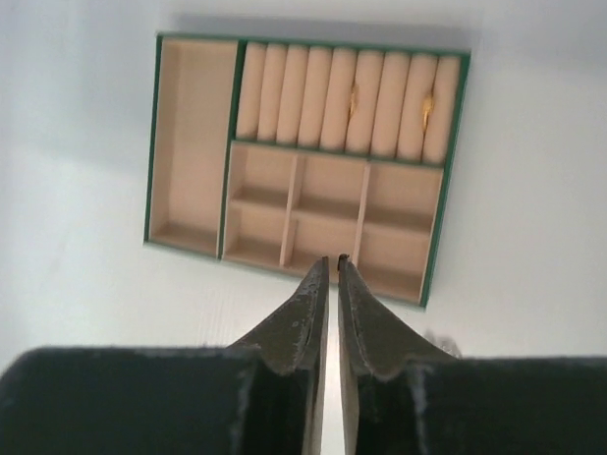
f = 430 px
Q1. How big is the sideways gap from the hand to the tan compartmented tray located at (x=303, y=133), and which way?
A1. Centering the tool tip on the tan compartmented tray located at (x=303, y=133) calls for a sideways translation of 20 mm to the left.

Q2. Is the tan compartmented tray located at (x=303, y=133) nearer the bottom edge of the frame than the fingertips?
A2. No.

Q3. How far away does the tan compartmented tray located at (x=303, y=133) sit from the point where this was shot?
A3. In this image, the depth of the tan compartmented tray located at (x=303, y=133) is roughly 276 mm.

